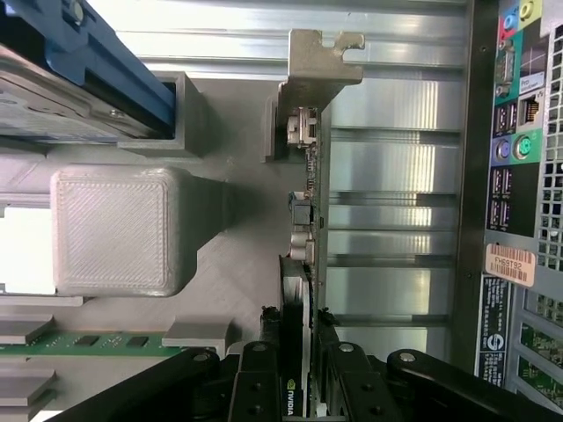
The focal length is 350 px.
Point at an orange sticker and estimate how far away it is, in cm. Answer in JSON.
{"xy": [510, 264], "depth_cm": 18.4}
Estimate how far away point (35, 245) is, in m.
0.195
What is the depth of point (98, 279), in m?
0.072
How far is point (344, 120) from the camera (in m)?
0.215
